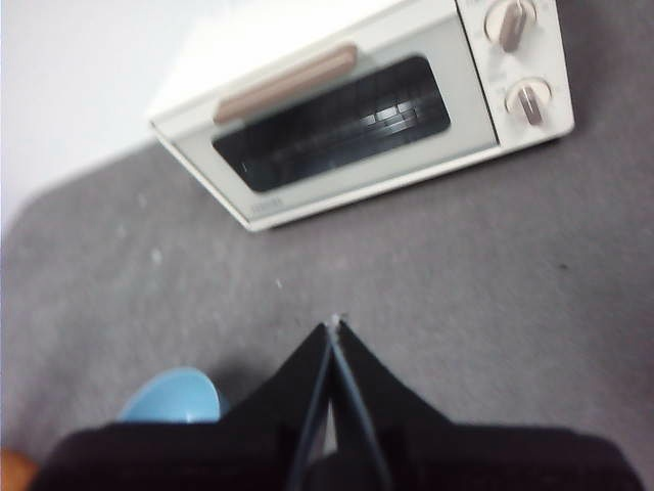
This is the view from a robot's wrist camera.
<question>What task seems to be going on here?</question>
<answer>The exact task isn't clear, but the gripper seems to be working with the items on the tabletop.</answer>
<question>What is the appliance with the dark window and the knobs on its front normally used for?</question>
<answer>It looks like a toaster oven, which is normally used for toasting, baking or reheating food.</answer>
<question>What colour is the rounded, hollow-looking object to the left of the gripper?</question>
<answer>It is light blue.</answer>
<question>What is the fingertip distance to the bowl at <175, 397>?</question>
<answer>13.9 in</answer>
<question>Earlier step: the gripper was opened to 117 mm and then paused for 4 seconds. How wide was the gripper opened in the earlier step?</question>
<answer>The gripper was opened to 117 mm.</answer>
